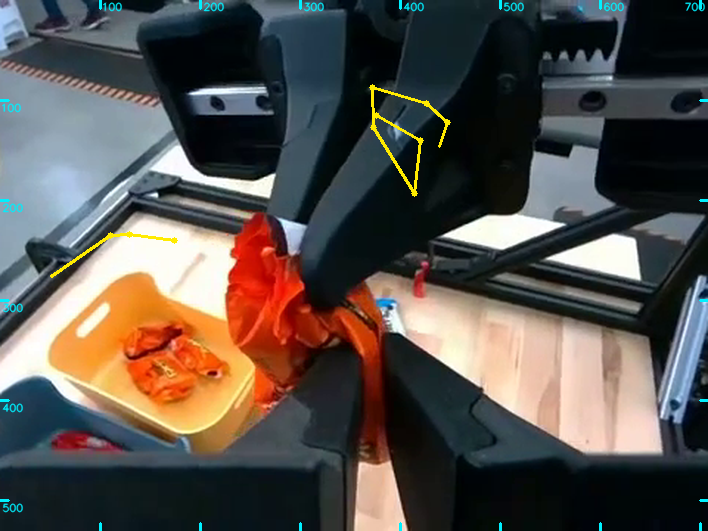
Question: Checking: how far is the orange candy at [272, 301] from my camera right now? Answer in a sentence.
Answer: The distance between the camera and the orange candy at [272, 301] comes out to 94 millimetres.

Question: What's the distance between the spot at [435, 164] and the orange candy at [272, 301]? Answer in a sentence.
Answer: The spot at [435, 164] and the orange candy at [272, 301] sit about 54 millimetres from each other.

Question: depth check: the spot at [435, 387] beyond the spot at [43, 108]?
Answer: No.

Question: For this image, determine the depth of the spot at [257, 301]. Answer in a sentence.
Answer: The picture puts the spot at [257, 301] at a depth of 96 millimetres.

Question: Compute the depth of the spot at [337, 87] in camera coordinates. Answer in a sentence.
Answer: The spot at [337, 87] lies at roughly 123 millimetres from the camera.

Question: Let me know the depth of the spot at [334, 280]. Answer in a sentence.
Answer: In this image, the depth of the spot at [334, 280] is roughly 96 millimetres.

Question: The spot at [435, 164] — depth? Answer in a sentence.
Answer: The depth of the spot at [435, 164] is 118 millimetres.

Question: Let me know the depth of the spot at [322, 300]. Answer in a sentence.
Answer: The spot at [322, 300] has a depth from the camera of 95 millimetres.

